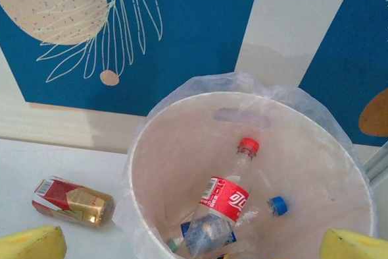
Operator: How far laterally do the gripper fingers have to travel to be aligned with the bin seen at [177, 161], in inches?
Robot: left by 0.9 in
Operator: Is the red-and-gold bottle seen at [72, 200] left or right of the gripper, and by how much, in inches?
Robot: left by 8.7 in
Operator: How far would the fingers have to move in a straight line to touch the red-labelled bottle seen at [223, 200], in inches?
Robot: about 10.6 in
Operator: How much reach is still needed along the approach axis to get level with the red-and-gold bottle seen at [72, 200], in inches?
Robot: about 12.4 in
